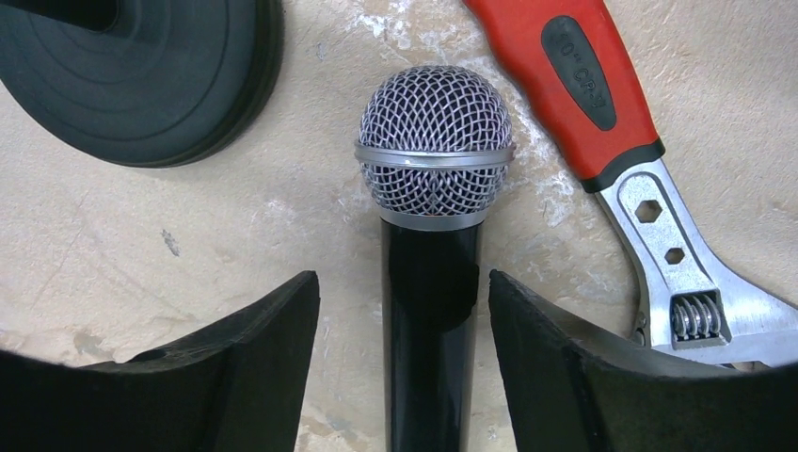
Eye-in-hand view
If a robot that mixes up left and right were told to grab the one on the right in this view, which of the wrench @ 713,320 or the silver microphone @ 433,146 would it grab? the silver microphone
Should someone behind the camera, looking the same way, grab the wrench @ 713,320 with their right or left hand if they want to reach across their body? left
